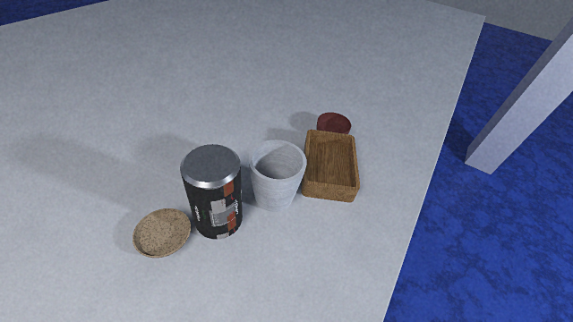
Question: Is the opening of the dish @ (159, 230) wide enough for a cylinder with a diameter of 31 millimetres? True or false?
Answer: true

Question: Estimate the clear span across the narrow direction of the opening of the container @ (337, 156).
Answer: 76 millimetres

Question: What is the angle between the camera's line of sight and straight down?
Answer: 44°

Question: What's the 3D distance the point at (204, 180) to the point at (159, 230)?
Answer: 140 millimetres

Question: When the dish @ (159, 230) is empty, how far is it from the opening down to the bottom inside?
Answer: 10 millimetres

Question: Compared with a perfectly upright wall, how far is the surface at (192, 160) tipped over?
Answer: 90°

